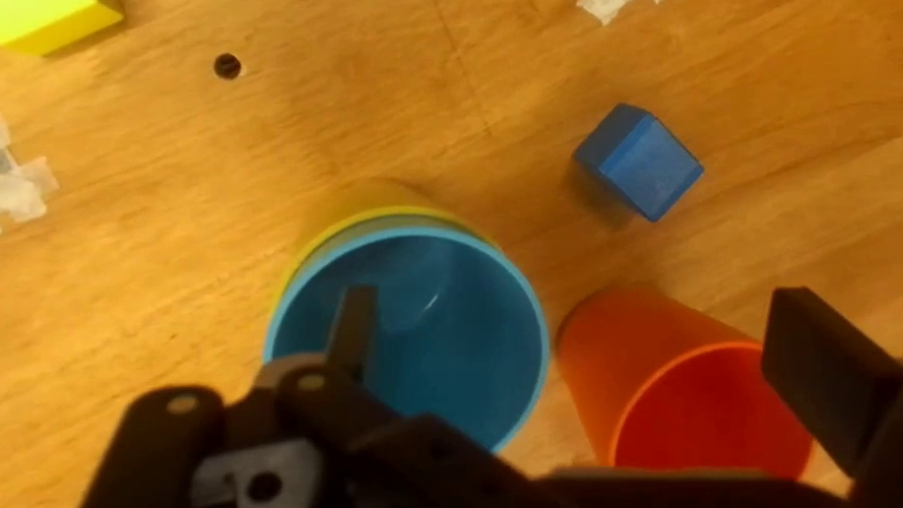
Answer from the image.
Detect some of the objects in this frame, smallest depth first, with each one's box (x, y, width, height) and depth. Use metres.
- yellow cup: [276, 179, 212, 119]; 0.232 m
- blue cup: [265, 216, 283, 235]; 0.254 m
- blue cube: [574, 103, 129, 119]; 0.268 m
- orange cup: [555, 287, 257, 191]; 0.327 m

